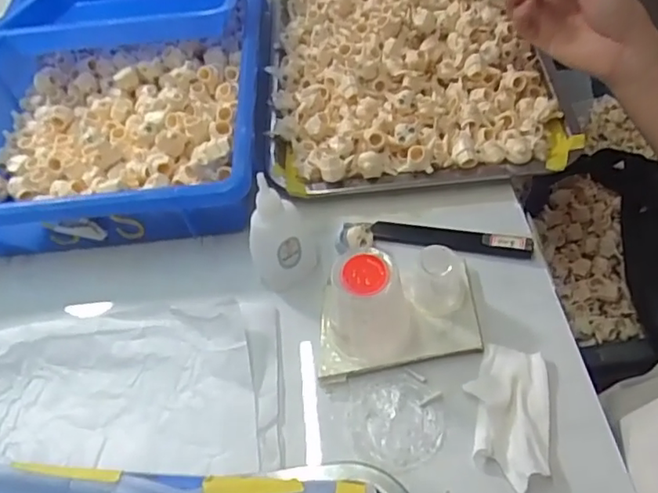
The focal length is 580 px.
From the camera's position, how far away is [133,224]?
1.463ft

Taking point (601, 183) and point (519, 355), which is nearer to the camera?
point (519, 355)

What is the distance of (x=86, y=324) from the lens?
0.408 metres

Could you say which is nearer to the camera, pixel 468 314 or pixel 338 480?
pixel 338 480

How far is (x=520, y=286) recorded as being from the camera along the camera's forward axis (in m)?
0.403

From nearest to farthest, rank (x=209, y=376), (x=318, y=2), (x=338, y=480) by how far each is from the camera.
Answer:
(x=338, y=480) < (x=209, y=376) < (x=318, y=2)

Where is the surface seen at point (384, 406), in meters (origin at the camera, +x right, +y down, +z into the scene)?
(0.035, 0.099, 0.360)

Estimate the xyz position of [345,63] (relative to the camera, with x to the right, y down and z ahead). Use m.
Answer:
(0.015, -0.164, 0.519)

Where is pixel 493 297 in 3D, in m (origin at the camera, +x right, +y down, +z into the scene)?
(0.115, 0.036, 0.398)

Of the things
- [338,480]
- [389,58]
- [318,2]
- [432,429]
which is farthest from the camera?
[318,2]

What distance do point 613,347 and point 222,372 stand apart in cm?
34.8

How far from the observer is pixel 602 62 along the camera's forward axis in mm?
423

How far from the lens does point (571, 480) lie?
0.319 meters

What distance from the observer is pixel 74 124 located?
53.0 cm

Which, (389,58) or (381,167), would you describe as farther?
(389,58)

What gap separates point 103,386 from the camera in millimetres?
391

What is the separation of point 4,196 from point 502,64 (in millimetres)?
435

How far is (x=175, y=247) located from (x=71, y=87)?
20.6 cm

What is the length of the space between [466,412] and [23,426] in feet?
0.903

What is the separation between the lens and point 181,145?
459 millimetres

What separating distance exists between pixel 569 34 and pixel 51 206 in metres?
0.403

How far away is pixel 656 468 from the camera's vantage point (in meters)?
0.285

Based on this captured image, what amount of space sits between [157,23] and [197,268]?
0.236 m
